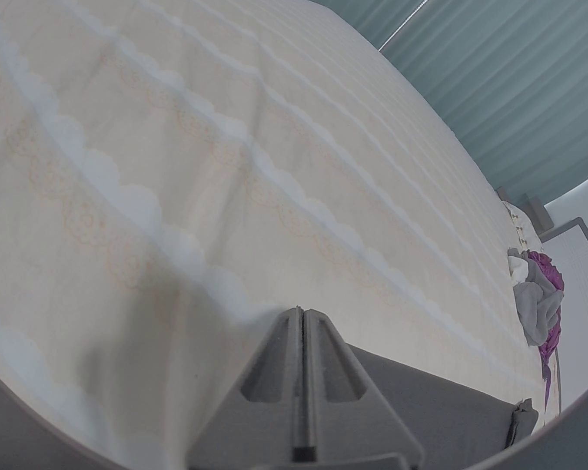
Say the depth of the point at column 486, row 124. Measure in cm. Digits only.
102.5
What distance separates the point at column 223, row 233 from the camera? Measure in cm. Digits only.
10.9
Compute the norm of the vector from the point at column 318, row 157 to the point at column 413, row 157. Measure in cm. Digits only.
22.1
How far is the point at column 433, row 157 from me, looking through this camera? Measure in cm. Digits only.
38.6
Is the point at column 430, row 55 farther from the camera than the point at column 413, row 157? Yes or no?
Yes.
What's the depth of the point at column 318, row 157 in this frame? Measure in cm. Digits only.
17.2
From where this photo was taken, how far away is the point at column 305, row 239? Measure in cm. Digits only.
13.6
